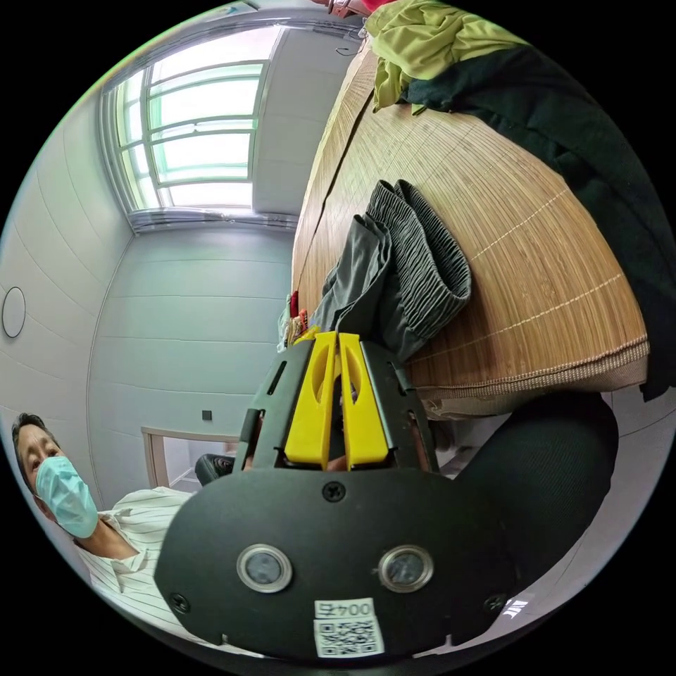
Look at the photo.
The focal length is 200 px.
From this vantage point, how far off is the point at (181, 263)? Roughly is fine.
It's about 208 cm away.
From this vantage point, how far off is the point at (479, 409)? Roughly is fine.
It's about 19 cm away.
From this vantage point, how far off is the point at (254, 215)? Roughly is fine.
It's about 230 cm away.
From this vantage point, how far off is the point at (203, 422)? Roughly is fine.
It's about 178 cm away.
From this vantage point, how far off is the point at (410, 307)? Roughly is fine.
It's about 18 cm away.
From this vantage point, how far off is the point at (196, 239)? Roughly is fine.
It's about 222 cm away.
